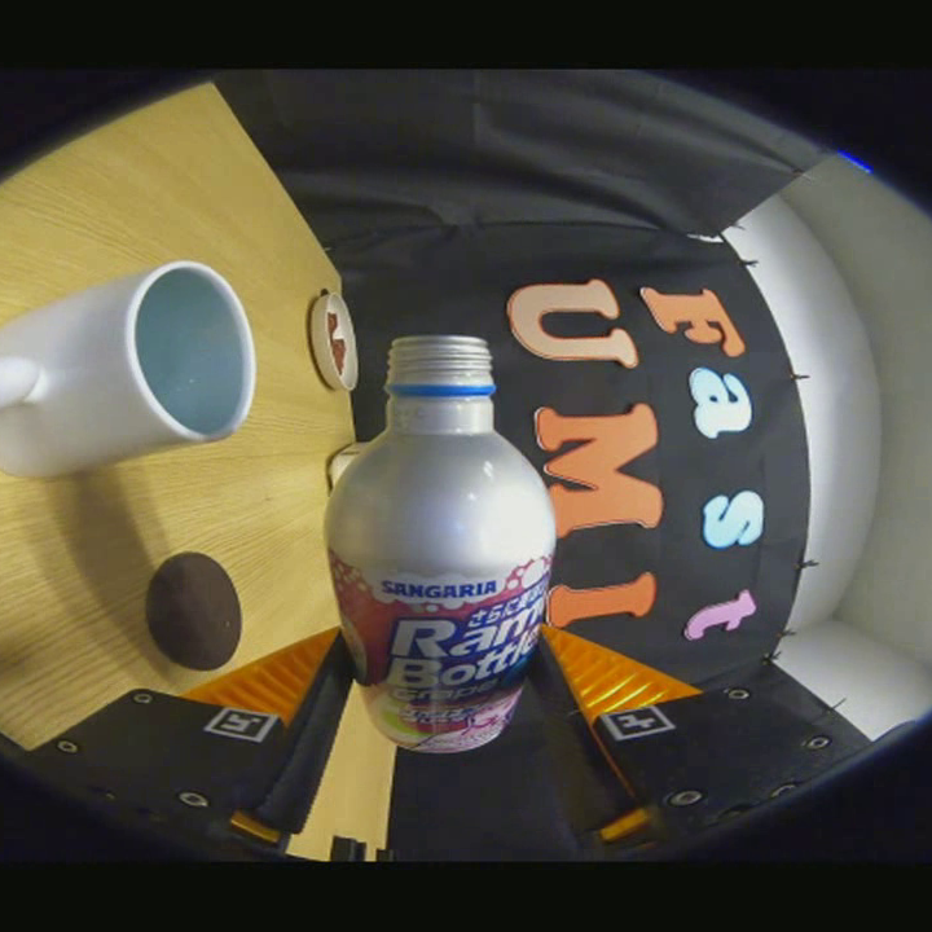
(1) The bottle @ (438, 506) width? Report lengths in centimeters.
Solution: ~5.8 centimeters.
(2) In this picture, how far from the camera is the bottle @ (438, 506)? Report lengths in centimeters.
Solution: ~9.4 centimeters.
